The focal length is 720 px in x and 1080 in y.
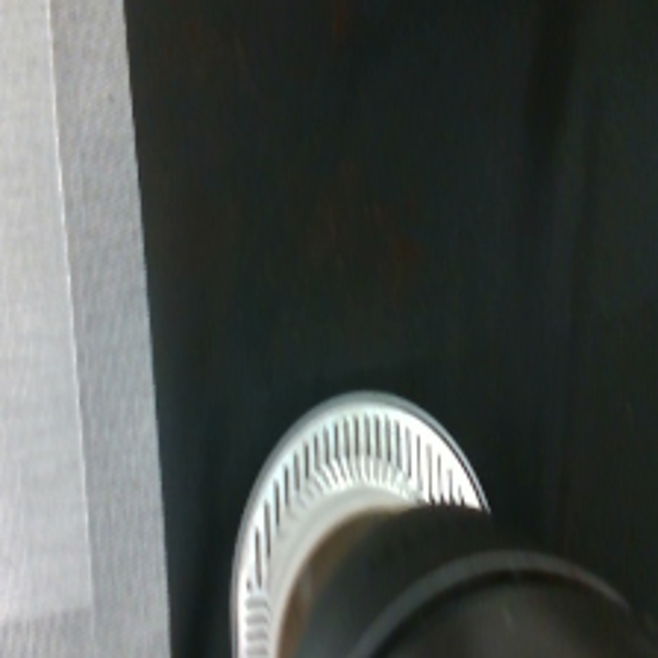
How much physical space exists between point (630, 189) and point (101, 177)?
0.314 m

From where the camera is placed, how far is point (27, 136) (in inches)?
16.27

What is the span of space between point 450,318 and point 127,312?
0.189m

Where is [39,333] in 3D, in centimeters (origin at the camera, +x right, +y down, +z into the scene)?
(-17.0, 0.1, 41.2)

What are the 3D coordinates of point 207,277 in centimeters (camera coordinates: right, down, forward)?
(-7.7, -2.0, 42.0)

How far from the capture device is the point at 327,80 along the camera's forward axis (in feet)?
1.406

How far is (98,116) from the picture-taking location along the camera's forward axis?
417mm

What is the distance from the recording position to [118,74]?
41.8 cm

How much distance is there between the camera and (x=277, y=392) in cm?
42.1

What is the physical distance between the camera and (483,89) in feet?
1.432

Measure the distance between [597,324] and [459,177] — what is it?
0.103 metres

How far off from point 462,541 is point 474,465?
0.855 feet

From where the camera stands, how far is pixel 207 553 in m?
0.415

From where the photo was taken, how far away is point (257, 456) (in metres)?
0.419

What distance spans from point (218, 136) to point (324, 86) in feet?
0.215

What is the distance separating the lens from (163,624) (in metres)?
0.412

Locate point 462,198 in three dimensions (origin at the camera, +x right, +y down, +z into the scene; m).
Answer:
(0.074, -0.053, 0.434)

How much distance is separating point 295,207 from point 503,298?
0.428 ft
